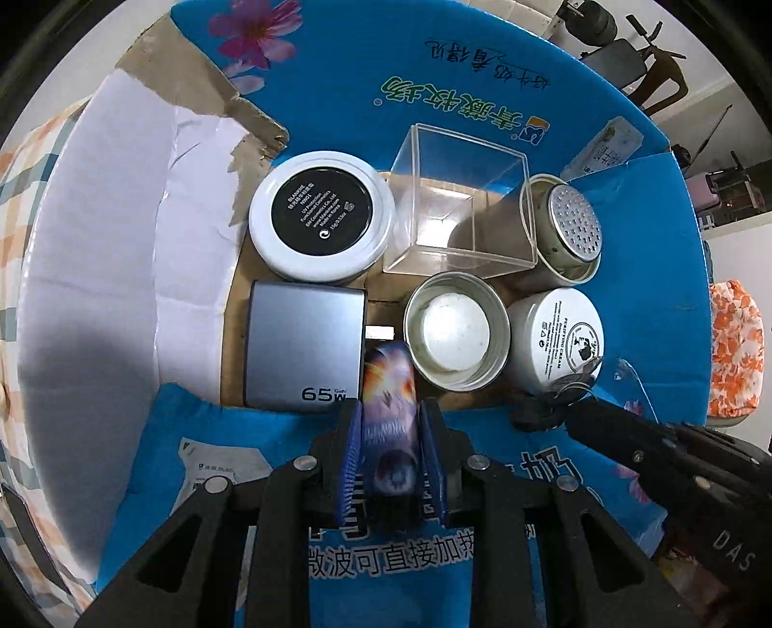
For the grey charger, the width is 0.050 m.
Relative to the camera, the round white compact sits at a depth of 0.127 m.
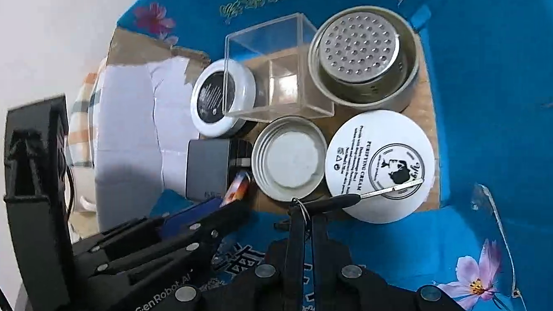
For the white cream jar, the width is 0.055 m.
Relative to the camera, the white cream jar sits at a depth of 0.137 m.
